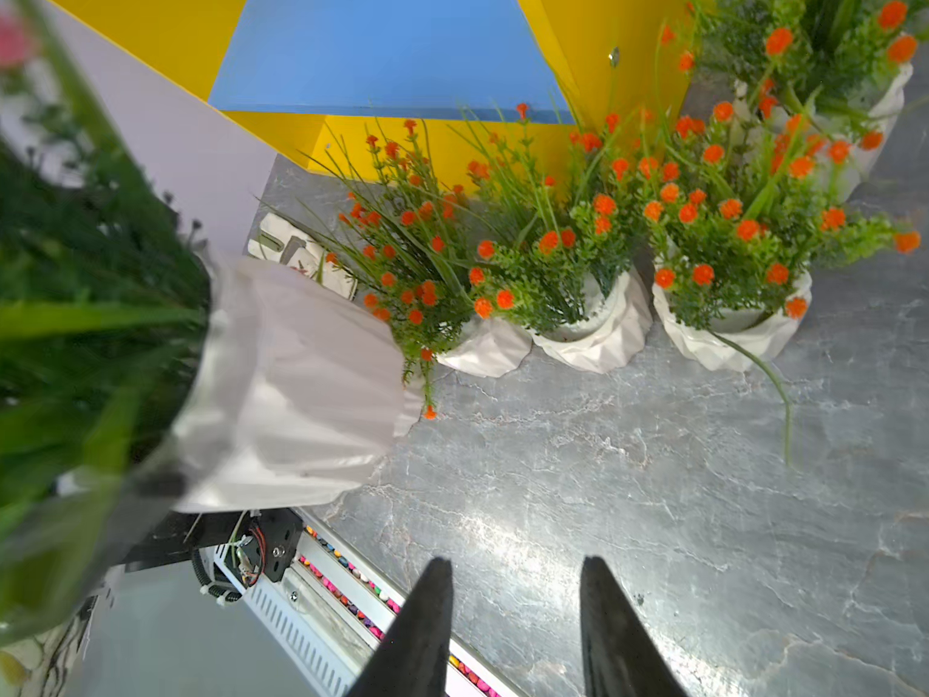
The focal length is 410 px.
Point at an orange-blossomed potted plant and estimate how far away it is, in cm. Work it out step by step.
Position in the image: (551, 277)
Opposite edges: (477, 251), (633, 227)
Span in the image = sqrt((633 - 477)**2 + (251 - 227)**2) = 158 px
Real span ~ 8.3 cm
Distance = focal length * real span / span in the image = 410 * 8.3 / 158 = 21.5 cm
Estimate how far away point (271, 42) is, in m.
0.42
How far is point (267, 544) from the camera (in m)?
0.48
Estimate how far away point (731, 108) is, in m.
0.18
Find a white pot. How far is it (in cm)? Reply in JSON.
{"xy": [770, 335], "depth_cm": 23.2}
